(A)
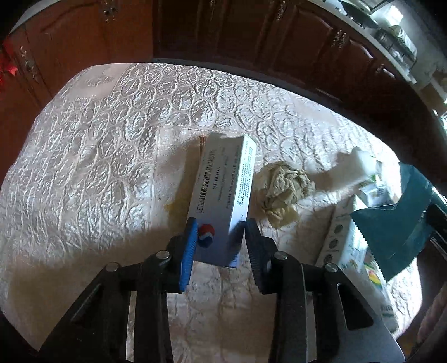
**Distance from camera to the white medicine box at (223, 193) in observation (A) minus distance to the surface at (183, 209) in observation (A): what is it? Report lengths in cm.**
-2.3 cm

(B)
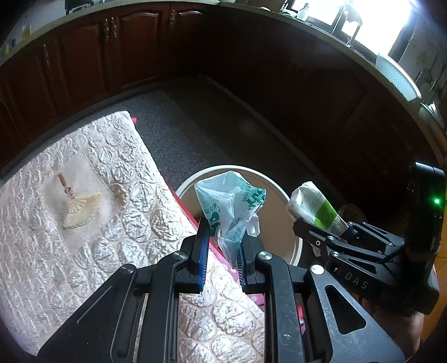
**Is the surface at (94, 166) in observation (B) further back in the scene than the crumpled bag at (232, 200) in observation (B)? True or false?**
true

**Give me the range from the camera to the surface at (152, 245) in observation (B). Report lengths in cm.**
16.9 cm

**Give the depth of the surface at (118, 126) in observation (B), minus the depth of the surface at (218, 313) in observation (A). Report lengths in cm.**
13.4 cm

